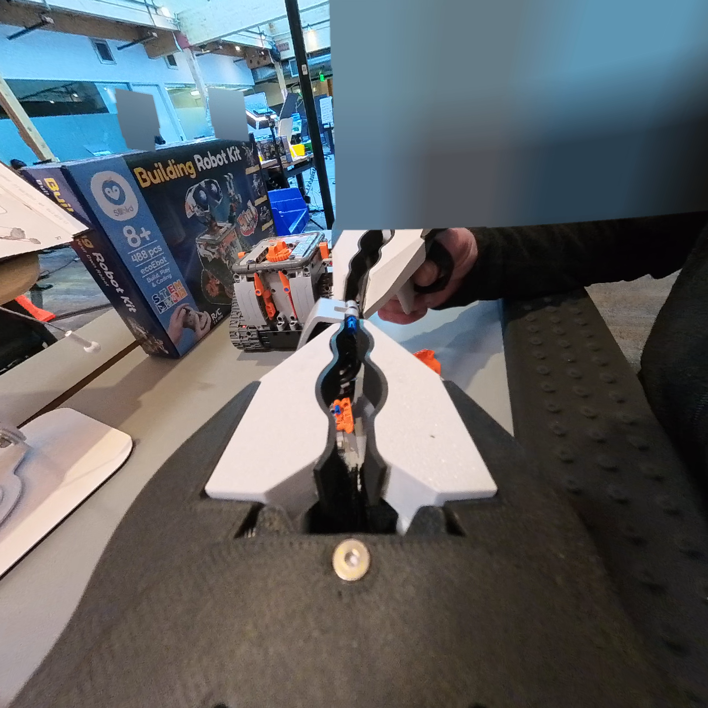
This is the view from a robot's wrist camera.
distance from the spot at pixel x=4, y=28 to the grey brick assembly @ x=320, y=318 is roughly 7916 mm
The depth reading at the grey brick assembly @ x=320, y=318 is 156 mm.
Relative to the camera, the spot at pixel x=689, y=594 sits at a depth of 143 mm.
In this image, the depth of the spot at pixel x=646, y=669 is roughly 41 mm.
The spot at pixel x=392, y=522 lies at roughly 203 mm from the camera.
